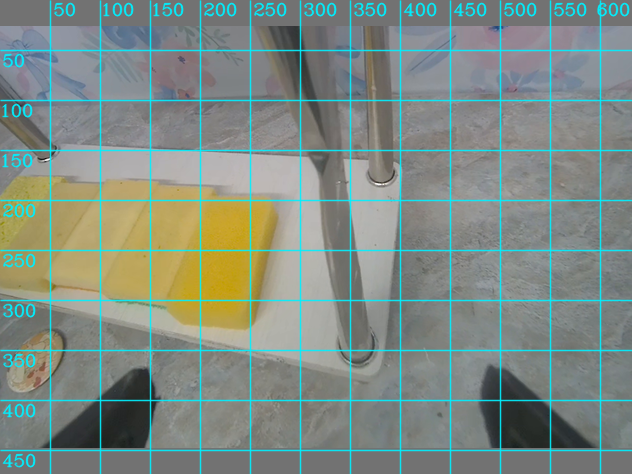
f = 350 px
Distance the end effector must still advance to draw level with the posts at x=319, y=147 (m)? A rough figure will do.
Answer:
0.03 metres
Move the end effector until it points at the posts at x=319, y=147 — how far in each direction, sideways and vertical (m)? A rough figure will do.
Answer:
right by 0.00 metres, up by 0.05 metres
